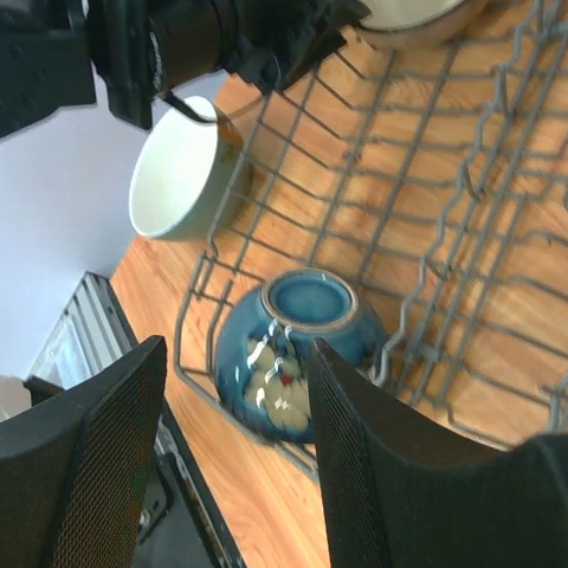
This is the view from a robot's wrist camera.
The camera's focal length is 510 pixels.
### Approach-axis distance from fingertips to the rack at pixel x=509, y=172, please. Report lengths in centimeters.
19.3 centimeters

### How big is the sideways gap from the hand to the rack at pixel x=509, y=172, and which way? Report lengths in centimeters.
right 17.4 centimeters

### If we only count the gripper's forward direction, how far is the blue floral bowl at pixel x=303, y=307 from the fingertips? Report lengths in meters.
0.110 meters

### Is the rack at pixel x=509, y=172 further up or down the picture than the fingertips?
up

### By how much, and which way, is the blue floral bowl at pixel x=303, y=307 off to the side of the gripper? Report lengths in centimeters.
right 3.5 centimeters

